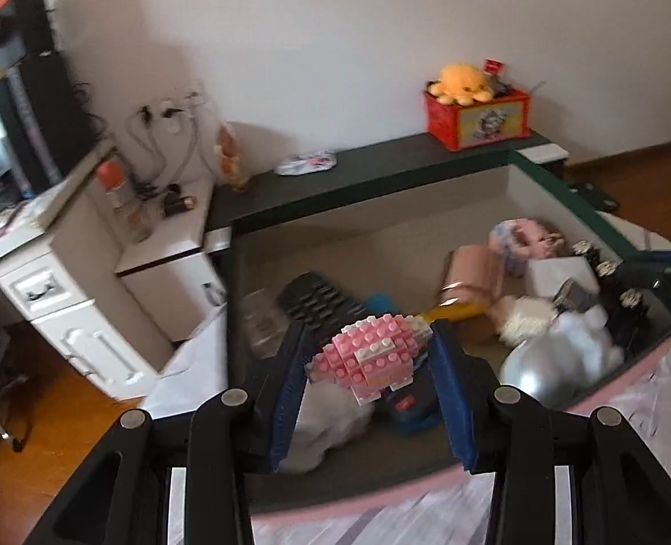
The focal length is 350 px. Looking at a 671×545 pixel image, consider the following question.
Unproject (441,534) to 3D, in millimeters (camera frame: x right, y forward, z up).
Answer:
(52, 146, -145)

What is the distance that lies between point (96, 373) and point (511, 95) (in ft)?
5.53

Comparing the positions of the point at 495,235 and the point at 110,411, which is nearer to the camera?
the point at 495,235

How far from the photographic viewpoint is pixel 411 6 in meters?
0.89

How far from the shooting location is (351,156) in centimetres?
114.3

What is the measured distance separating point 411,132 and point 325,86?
0.37 m

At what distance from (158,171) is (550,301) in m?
1.24

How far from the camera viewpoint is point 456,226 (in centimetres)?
31.5

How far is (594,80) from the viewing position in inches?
44.64

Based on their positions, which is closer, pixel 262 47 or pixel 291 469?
pixel 291 469

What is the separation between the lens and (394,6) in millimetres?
888

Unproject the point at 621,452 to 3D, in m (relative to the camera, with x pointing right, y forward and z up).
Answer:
(0.059, 0.049, -0.041)

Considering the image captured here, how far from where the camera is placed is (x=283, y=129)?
3.661 ft

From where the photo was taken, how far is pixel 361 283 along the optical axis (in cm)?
28.8

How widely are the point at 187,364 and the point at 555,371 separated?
261mm

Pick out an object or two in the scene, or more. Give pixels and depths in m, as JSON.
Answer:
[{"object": "pink box", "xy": [374, 496], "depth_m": 0.136}]

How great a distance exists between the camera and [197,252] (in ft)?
3.01

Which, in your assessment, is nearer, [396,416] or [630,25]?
[396,416]
